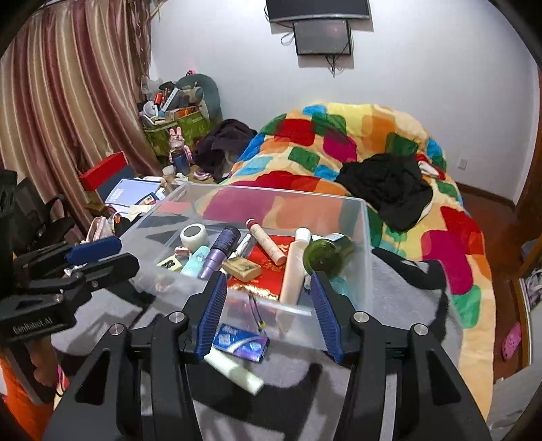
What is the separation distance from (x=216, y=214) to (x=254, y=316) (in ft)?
0.642

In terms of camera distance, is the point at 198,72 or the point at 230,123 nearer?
the point at 230,123

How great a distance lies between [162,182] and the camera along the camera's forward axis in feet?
2.935

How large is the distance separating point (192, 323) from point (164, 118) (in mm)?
1926

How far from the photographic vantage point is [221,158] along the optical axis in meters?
0.972

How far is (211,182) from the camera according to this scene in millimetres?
991

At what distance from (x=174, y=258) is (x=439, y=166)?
0.949 meters

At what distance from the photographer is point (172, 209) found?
0.901 ft

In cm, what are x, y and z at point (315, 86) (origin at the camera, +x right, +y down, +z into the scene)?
(34.7, -103.2, 135.5)

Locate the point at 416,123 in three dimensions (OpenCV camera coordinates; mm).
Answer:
(613, -409, 659)

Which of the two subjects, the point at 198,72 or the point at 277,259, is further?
the point at 198,72

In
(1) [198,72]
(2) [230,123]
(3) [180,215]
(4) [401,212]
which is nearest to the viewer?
(3) [180,215]

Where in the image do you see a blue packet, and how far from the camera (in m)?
(240, 342), 0.168 m

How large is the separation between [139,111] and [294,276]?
2141mm

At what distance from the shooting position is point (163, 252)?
264 millimetres

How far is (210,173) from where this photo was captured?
40.67 inches

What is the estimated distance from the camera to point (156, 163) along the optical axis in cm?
173.9

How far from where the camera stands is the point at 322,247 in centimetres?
19.1
